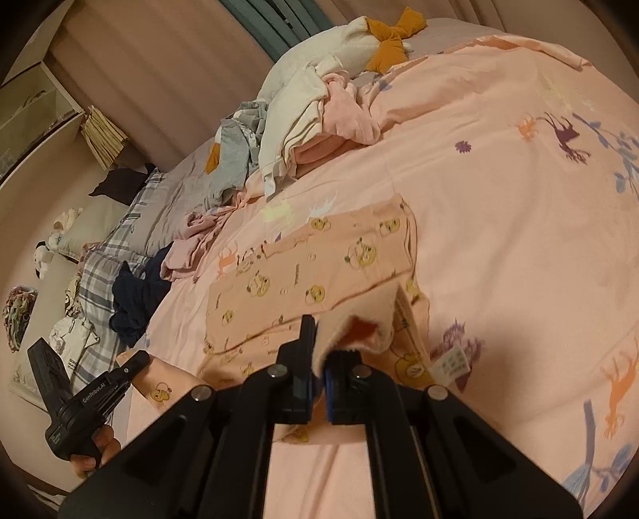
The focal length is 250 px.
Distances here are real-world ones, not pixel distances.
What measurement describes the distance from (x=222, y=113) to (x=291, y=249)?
1218 mm

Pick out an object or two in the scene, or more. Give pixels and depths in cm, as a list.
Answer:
- white size label (451,365): 17.0 cm

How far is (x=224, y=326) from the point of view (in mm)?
371

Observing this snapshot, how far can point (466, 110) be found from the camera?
318 millimetres

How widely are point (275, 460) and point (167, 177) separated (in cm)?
121.7

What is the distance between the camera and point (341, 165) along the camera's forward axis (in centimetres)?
41.1

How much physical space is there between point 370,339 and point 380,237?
0.711 ft

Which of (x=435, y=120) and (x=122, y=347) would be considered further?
(x=122, y=347)

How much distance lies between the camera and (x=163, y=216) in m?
0.818

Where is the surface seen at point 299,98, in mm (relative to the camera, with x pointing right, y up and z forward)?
(-37, 305, 385)

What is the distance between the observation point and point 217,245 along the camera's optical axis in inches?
22.30

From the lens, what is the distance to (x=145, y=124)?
106.4 centimetres

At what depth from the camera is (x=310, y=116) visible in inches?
14.29

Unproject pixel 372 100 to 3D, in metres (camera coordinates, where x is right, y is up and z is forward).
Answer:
(0.109, 0.332, 0.416)

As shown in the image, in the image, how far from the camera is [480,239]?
21.3 centimetres

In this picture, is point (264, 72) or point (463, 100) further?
point (264, 72)

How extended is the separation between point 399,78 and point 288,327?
1.738 ft

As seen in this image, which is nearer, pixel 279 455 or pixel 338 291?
pixel 279 455
